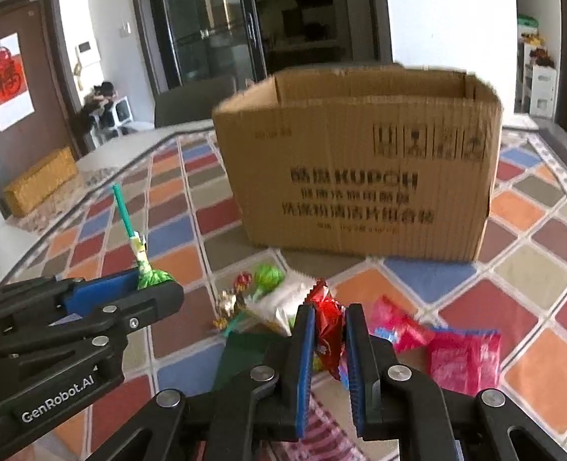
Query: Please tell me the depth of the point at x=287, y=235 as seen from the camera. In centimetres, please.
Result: That's 30.4 centimetres.
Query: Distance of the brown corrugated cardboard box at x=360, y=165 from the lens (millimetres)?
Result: It's 225 millimetres away.
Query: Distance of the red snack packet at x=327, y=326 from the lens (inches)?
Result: That's 4.4 inches.
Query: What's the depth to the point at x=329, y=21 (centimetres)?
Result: That's 290.0 centimetres.
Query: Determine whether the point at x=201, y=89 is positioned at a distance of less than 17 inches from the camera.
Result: Nope.
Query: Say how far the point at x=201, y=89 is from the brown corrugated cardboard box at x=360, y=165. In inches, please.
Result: They're about 37.2 inches apart.
